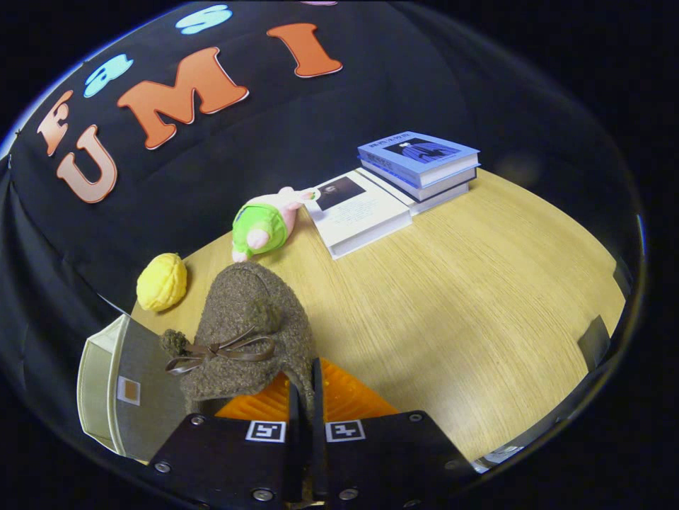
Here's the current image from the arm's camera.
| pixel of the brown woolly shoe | x=247, y=332 |
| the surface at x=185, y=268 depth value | 49 centimeters |
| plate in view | no |
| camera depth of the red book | red book not visible |
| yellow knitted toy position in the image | x=162, y=281 |
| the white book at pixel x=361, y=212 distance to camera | 41 centimeters |
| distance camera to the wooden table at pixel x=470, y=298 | 26 centimeters |
